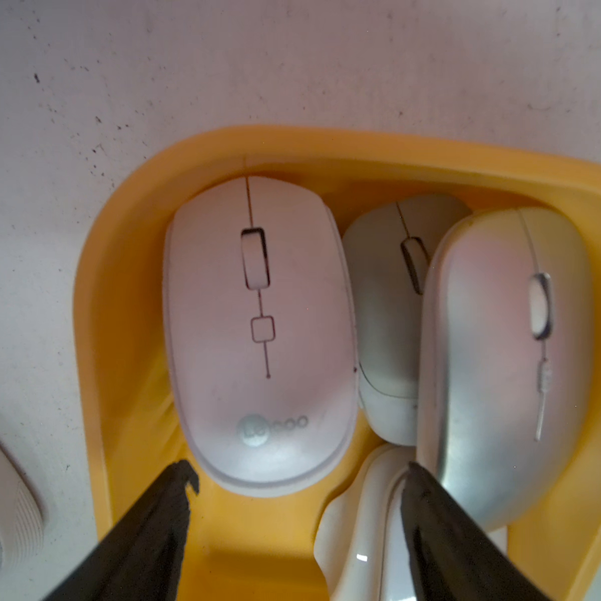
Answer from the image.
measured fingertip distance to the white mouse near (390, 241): 83 millimeters
